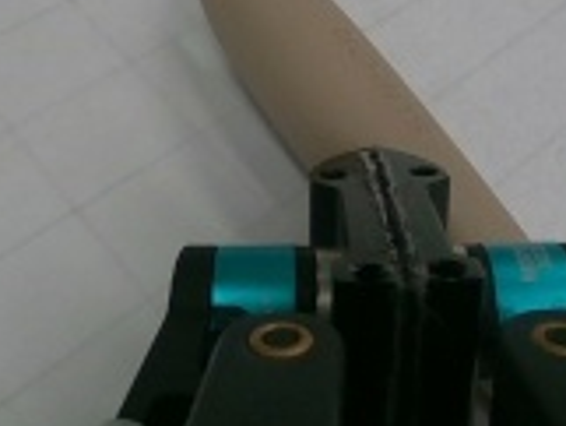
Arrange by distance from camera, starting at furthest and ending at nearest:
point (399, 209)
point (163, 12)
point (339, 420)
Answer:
1. point (163, 12)
2. point (399, 209)
3. point (339, 420)

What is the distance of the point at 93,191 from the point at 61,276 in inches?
0.60

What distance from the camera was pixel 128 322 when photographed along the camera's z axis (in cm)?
11.2

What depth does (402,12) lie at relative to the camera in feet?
0.486

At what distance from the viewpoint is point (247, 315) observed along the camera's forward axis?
0.234 ft

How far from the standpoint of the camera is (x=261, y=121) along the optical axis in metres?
0.132

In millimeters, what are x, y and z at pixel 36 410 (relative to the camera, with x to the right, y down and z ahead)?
(-33, 27, 105)

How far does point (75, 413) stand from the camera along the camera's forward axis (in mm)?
105

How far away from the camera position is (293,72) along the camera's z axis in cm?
11.2

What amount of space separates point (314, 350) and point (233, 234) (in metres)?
0.057

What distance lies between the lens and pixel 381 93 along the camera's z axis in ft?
0.345

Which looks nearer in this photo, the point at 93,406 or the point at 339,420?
the point at 339,420

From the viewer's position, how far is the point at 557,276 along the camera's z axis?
0.247 feet

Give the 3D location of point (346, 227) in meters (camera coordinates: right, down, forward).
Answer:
(0.007, 0.001, 0.081)

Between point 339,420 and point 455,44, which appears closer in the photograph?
point 339,420

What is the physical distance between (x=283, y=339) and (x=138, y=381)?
0.045ft

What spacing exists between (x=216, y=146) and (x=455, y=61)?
4.9cm

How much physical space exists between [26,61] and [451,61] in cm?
7.8

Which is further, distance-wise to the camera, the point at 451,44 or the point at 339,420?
the point at 451,44

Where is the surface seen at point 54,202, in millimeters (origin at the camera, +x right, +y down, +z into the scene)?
(-36, -2, 121)

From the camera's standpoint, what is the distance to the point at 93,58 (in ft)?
0.447

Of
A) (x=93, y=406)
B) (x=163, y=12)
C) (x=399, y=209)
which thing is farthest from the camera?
(x=163, y=12)
